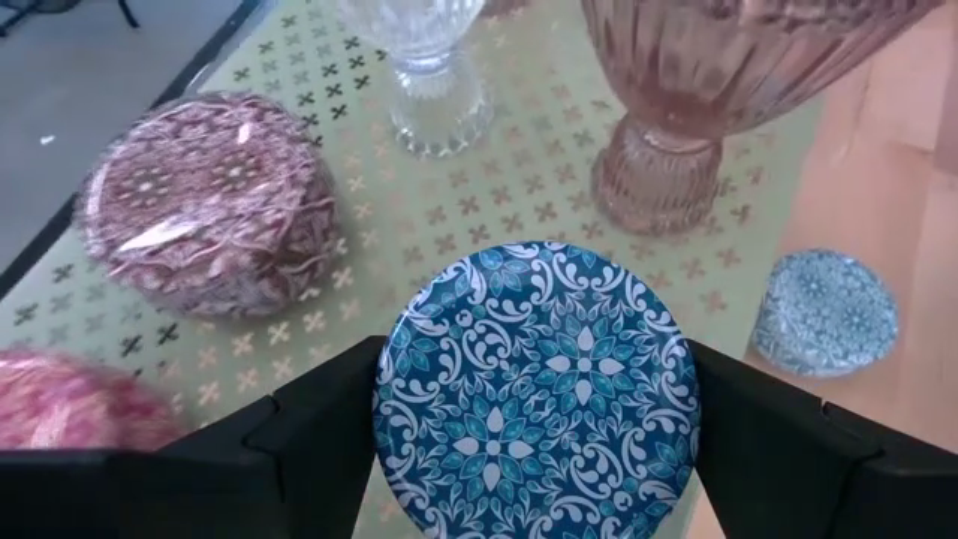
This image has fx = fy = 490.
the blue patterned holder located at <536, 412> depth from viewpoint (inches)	3
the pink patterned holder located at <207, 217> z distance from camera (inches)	5
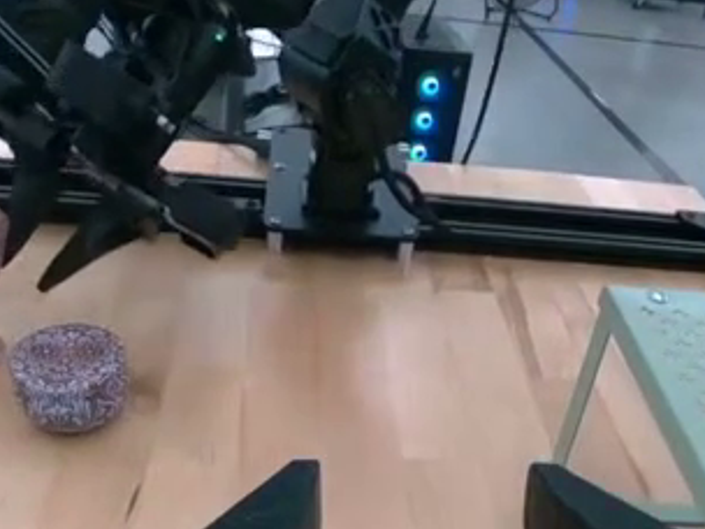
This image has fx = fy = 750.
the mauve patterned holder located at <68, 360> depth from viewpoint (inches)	16
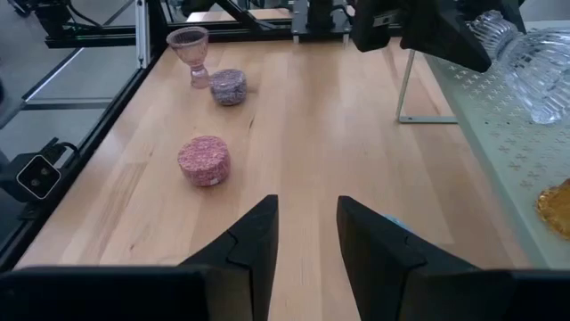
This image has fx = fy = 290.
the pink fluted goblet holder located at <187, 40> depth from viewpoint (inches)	20
